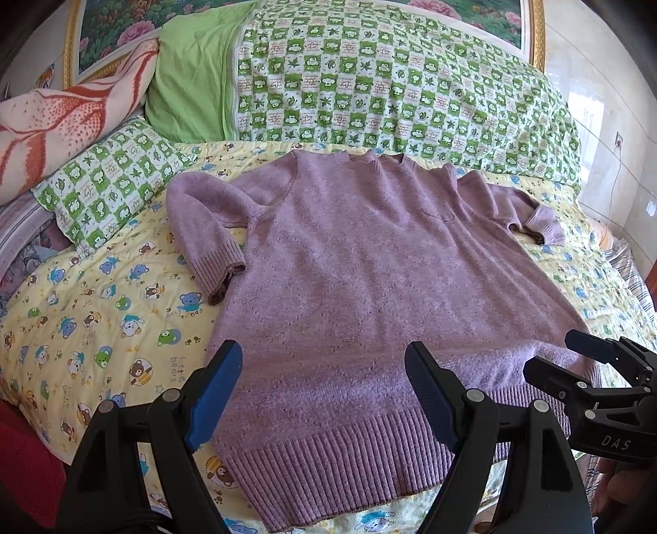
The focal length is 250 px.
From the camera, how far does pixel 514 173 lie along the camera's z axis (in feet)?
1.74

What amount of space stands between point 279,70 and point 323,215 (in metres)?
0.37

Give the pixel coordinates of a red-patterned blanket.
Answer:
[62,123]

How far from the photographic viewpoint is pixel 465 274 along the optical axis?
1.002 feet

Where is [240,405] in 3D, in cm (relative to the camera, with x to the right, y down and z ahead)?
(-6.2, 9.8, 16.7)

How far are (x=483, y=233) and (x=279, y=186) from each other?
0.37 metres

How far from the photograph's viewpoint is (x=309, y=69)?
0.41 m

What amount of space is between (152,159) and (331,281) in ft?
1.48

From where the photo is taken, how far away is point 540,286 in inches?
11.06

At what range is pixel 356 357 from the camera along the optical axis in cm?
18.9

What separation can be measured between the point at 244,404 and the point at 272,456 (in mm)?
45

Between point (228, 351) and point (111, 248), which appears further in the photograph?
point (111, 248)

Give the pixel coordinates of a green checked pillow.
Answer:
[107, 181]

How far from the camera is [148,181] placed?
0.38m

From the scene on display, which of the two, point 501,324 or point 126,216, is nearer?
point 501,324

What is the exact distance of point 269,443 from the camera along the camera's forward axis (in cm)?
14.7

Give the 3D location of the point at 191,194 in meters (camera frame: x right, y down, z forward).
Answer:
(-0.212, -0.132, 0.355)

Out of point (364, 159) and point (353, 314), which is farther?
point (364, 159)

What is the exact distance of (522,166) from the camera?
1.676 ft

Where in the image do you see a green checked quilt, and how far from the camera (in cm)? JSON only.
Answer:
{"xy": [389, 90], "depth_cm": 43.3}

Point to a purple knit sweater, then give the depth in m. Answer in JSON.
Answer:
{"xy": [369, 279], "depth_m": 0.279}

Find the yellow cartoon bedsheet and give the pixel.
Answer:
(103,312)
